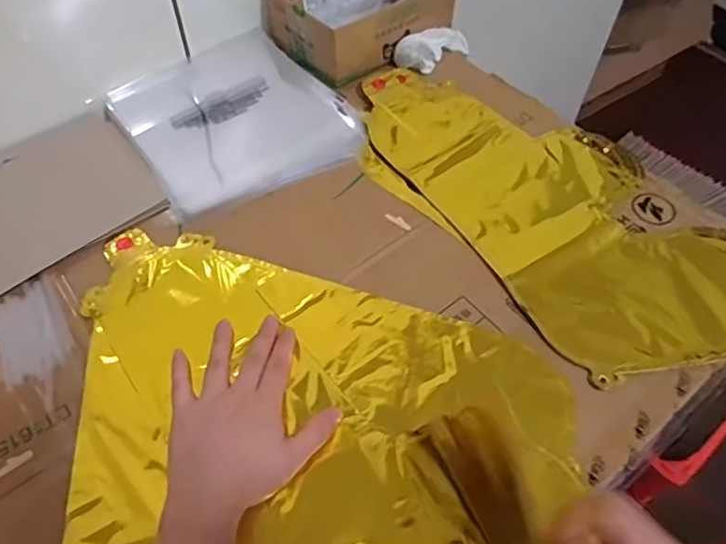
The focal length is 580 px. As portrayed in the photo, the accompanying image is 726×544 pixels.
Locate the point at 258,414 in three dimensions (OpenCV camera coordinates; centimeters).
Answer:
(-7.5, 10.2, 40.7)

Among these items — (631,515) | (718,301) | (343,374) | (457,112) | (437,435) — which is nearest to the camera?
(631,515)

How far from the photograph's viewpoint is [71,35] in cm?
56.0

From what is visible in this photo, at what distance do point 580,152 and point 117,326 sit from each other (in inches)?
18.13

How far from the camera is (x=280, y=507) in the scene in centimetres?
39.1

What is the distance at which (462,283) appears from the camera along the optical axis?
49.7 centimetres

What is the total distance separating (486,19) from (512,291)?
3.793 ft

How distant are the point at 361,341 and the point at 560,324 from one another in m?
0.16

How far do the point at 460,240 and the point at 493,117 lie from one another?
16.8cm

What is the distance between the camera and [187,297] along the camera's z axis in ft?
1.57

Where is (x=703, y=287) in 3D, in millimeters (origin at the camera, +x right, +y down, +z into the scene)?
(282, 14, 497)

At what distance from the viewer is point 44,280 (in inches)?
19.02

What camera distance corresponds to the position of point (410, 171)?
568mm

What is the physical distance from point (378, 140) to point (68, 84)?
329mm

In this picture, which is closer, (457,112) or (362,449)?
(362,449)

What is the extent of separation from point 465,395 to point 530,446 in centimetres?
5.7

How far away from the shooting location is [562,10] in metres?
1.34

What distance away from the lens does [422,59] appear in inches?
26.06

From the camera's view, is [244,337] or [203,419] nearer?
[203,419]

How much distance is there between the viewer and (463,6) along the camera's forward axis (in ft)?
4.74

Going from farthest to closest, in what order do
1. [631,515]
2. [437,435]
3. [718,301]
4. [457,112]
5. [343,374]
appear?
[457,112] → [718,301] → [343,374] → [437,435] → [631,515]

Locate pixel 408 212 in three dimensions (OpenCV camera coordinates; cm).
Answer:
(4.2, -5.6, 54.4)

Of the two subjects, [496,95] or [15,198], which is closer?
[15,198]
